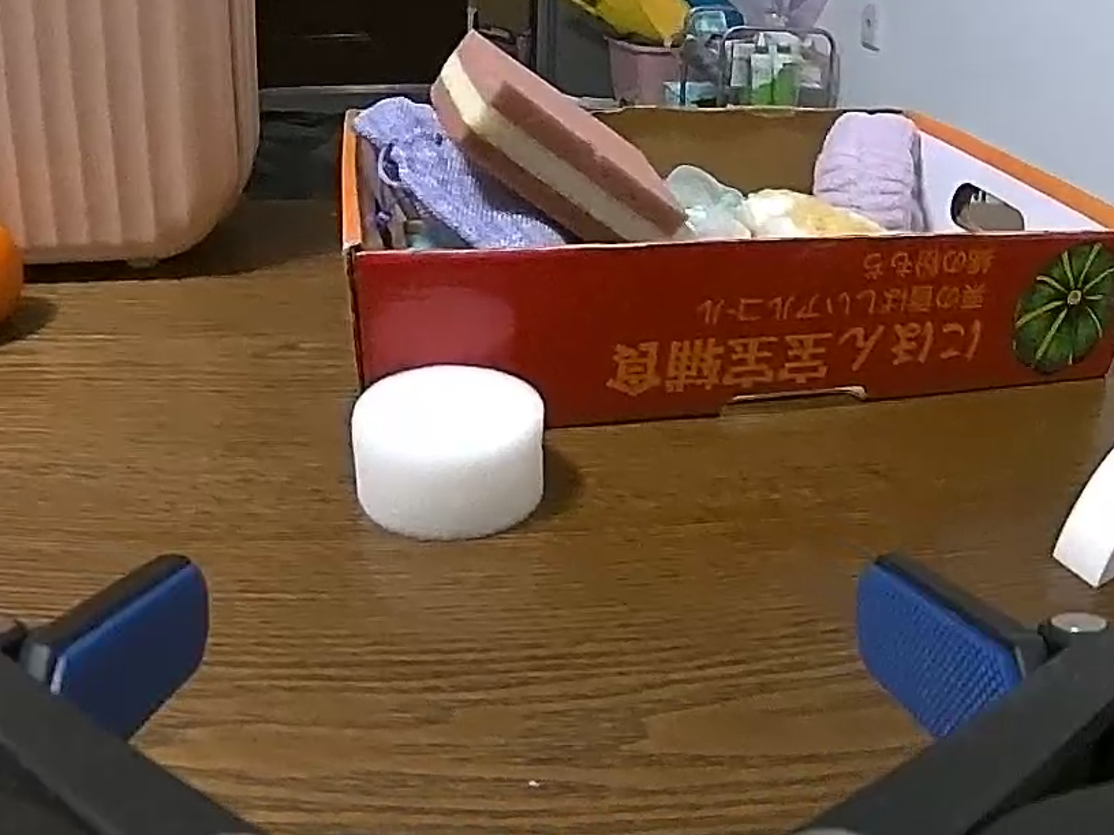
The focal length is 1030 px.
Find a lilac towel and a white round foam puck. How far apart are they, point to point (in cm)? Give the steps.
Lilac towel: pixel (868, 165), depth: about 51.8 cm
White round foam puck: pixel (448, 452), depth: about 30.0 cm
Difference across the image: about 23.5 cm
Depth difference = 51.8 - 30.0 = 21.8 cm
Distance = sqrt(difference across the image^2 + depth difference^2) = sqrt(23.5^2 + 21.8^2) = 32.1 cm
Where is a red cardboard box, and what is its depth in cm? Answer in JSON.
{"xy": [733, 324], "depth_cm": 36.4}
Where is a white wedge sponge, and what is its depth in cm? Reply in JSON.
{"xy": [1113, 509], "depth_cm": 27.6}
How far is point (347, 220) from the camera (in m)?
0.360
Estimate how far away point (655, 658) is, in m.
0.260
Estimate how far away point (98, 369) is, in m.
0.409
